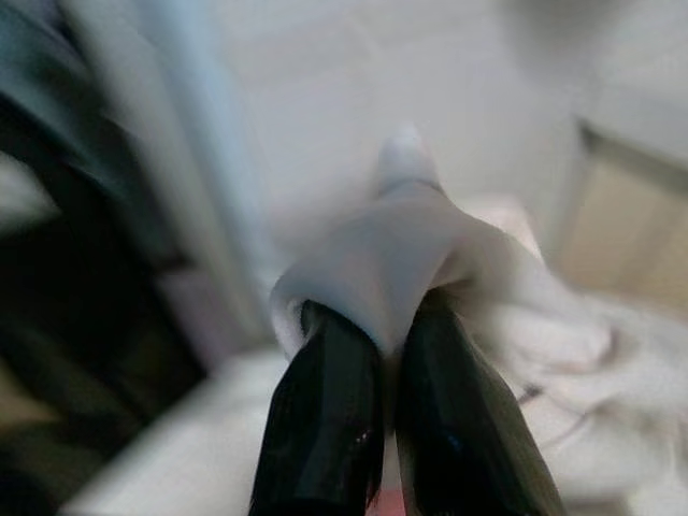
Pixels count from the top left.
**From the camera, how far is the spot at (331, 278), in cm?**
7.7 cm from the camera.

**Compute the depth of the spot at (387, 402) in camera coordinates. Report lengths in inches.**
The camera is 2.7 in from the spot at (387, 402).

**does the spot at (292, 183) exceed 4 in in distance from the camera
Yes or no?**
yes

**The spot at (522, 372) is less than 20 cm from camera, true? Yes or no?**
yes

